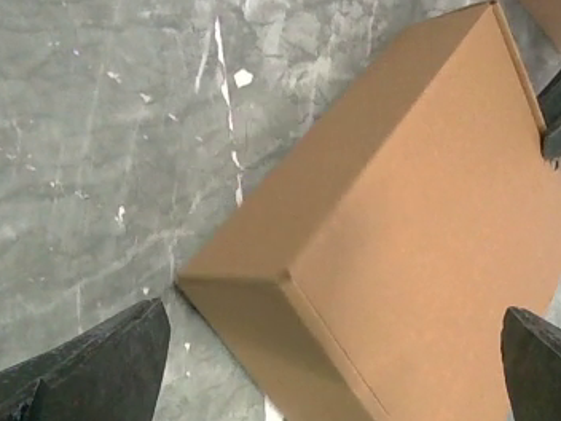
**Going 2 inches along the direction the fingers point: short of the larger carton at pixel (360, 283) still? Yes or no?**
No.

**Looking at the image, how far left or right of the fingertips is the larger carton at pixel (360, 283)? Use inches.**
0.2 right

